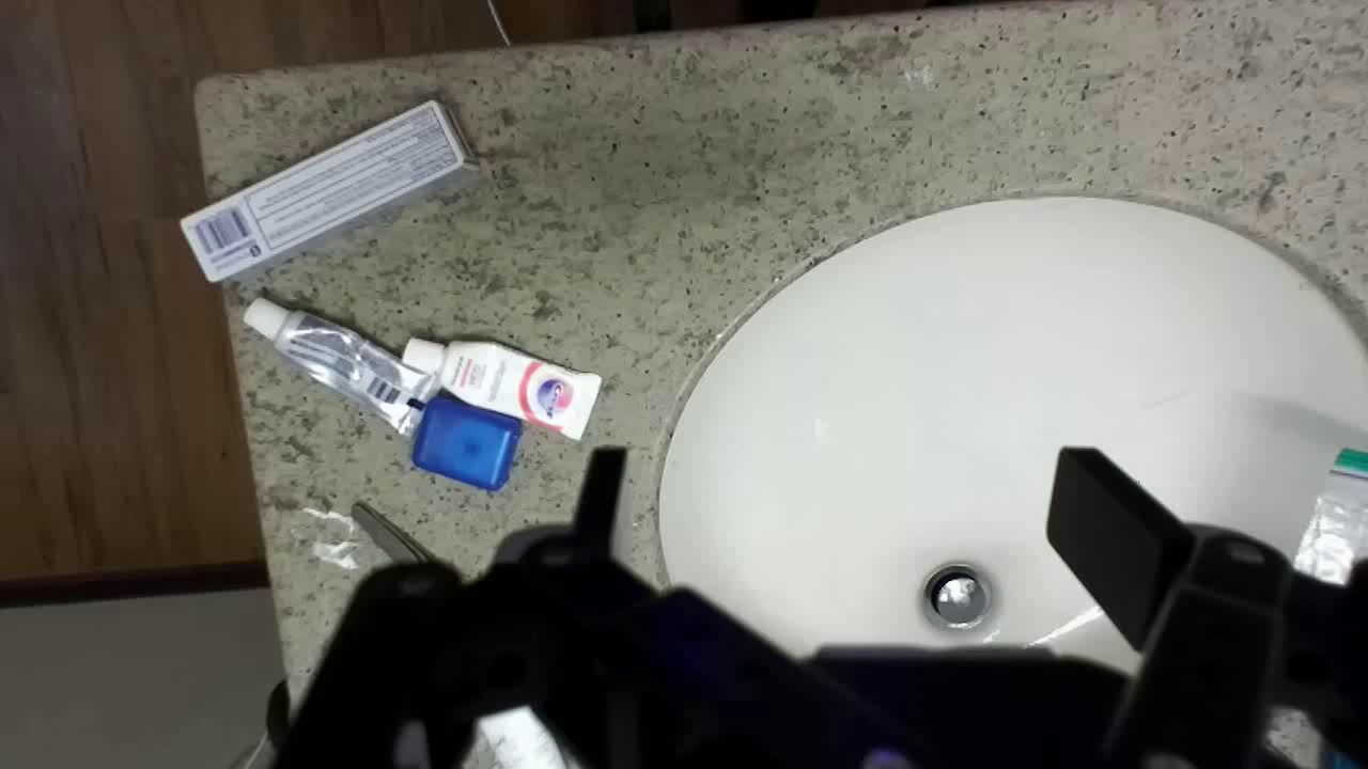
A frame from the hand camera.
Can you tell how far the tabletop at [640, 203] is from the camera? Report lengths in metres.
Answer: The camera is 0.409 m from the tabletop at [640, 203].
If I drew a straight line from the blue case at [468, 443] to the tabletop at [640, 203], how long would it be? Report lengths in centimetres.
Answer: Close to 15.6 cm.
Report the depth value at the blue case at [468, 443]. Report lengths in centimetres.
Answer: Estimated at 41.5 cm.
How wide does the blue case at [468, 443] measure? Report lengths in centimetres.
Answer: 5.3 cm, roughly.
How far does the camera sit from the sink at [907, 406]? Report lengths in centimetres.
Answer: 43.8 cm.
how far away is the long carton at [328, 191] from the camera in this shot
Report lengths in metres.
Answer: 0.389 m from the camera.
